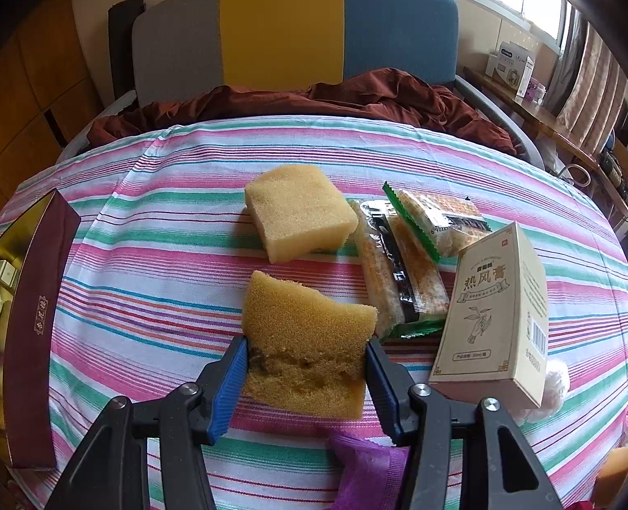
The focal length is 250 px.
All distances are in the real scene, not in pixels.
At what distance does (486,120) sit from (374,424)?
22.55 inches

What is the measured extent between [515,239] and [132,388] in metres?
0.243

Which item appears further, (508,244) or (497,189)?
(497,189)

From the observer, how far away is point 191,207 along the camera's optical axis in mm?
192

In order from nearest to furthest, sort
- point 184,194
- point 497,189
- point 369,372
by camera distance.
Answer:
1. point 369,372
2. point 184,194
3. point 497,189

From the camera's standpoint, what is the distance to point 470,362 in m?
0.092

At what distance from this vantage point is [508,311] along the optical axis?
8.9 centimetres

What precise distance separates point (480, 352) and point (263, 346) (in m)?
0.101

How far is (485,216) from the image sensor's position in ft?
0.660

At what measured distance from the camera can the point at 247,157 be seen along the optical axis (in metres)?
0.231

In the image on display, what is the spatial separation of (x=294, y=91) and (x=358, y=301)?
0.448 m

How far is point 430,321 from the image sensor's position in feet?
0.426

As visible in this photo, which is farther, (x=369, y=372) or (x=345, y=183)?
(x=345, y=183)

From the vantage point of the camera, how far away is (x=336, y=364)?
0.102 meters

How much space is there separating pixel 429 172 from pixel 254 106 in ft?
0.774

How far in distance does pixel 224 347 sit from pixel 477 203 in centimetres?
25.4

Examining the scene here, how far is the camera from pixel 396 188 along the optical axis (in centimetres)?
21.1

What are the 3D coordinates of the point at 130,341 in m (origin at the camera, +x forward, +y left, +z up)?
(0.125, 0.121, -0.055)

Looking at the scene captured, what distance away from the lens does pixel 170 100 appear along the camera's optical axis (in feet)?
2.162

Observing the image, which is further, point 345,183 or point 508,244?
point 345,183

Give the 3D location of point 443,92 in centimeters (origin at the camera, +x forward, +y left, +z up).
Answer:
(42.5, -29.4, 37.2)

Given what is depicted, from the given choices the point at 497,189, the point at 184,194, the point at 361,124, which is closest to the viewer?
the point at 184,194

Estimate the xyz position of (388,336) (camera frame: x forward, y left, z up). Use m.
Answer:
(0.130, -0.042, -0.045)
